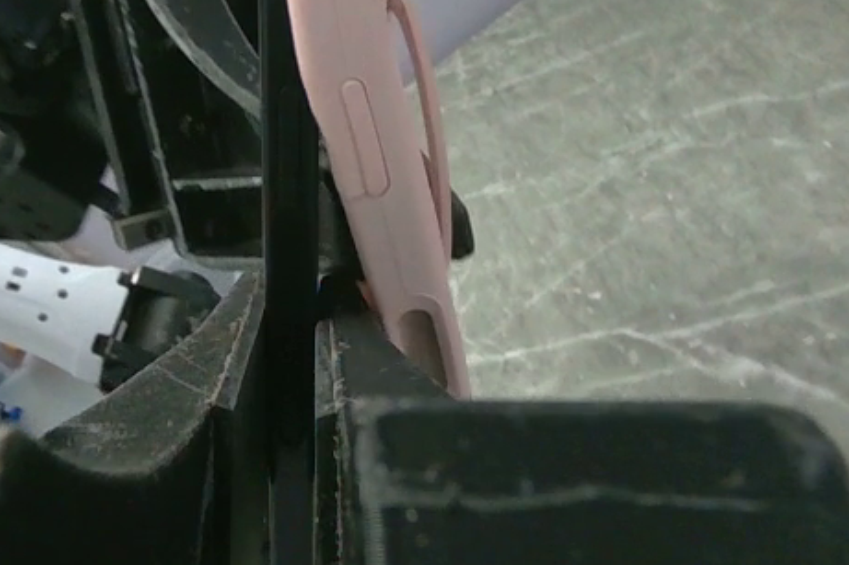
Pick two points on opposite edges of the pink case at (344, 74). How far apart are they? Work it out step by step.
Real span ~ 1.3 cm
Edge pixels: (303, 82), (396, 66)
Apparent span = sqrt((396 - 303)**2 + (82 - 66)**2) = 94 px
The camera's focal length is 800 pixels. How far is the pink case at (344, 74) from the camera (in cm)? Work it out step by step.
Distance from the camera = focal length * real span / apparent span = 800 * 1.3 / 94 = 11.1 cm
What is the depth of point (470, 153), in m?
0.611
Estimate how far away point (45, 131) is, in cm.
32.4
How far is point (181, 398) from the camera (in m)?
0.086
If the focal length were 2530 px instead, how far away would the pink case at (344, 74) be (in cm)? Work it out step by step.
Distance from the camera = focal length * real span / apparent span = 2530 * 1.3 / 94 = 35.0 cm
